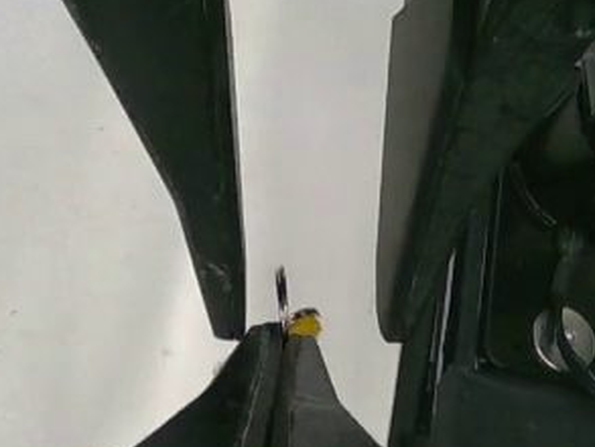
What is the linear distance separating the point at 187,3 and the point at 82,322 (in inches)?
9.21

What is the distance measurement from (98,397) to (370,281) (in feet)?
0.402

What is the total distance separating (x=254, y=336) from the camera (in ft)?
0.455

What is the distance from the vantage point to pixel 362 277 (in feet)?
1.129

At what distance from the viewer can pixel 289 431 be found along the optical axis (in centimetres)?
9.4

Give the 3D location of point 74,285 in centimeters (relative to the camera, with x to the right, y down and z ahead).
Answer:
(-8.8, 2.5, 31.5)

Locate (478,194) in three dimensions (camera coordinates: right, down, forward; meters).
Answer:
(0.029, -0.005, 0.128)

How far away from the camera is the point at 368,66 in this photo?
15.38 inches

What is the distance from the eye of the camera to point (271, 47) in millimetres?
382

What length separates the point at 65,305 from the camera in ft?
1.021

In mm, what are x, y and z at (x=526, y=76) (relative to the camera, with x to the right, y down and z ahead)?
(31, -20, 108)

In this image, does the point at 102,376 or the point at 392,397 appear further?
the point at 392,397

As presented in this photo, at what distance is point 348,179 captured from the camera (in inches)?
14.26

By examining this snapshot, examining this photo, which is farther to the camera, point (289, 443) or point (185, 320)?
point (185, 320)

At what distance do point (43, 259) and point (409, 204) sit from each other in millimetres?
221

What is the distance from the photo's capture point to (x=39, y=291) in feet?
1.021

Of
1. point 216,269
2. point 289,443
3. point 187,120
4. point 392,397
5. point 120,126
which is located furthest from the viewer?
point 120,126

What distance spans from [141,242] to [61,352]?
0.055 meters

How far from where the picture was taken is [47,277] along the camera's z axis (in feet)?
1.031

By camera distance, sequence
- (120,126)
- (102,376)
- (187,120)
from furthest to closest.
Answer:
(120,126)
(102,376)
(187,120)

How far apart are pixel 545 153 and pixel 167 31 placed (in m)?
0.271
